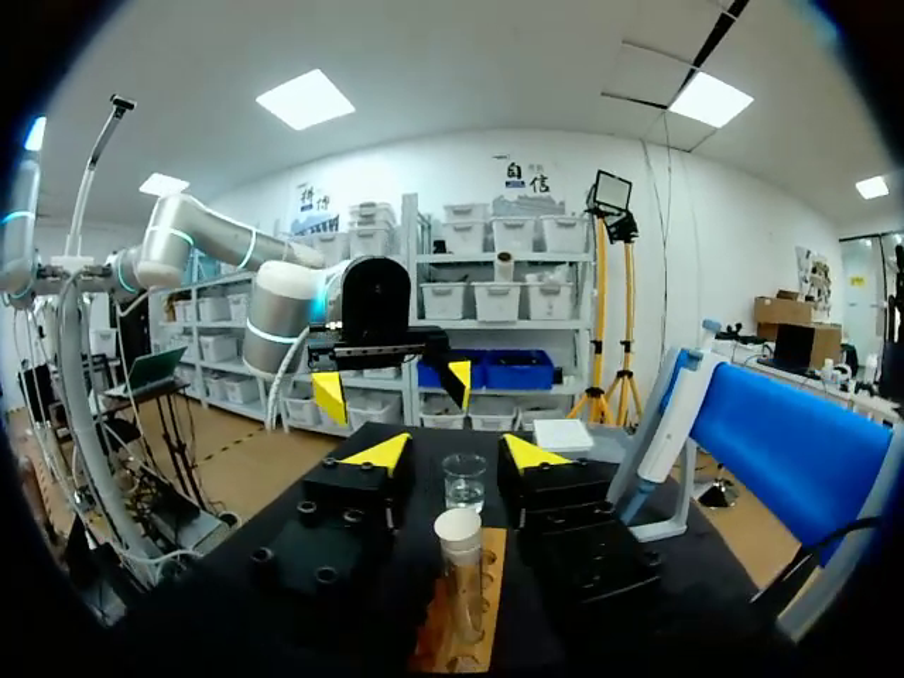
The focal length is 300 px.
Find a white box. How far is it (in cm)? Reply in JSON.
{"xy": [444, 297], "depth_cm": 186.2}
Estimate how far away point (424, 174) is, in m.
2.32
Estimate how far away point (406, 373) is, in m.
1.93
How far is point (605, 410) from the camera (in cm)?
160.6
